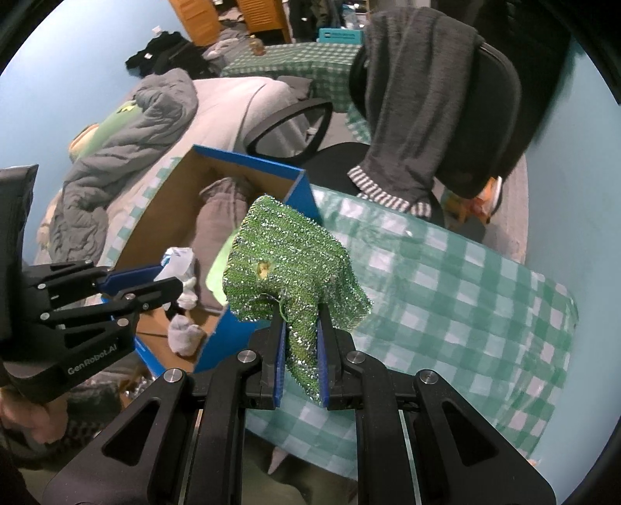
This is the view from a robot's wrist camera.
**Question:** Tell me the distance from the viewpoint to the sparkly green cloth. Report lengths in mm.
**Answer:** Around 122 mm

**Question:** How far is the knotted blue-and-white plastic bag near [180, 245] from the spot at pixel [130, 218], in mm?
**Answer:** Not visible

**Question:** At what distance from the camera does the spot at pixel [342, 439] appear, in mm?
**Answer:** Around 251 mm

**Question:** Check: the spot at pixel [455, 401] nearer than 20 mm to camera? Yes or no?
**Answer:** No

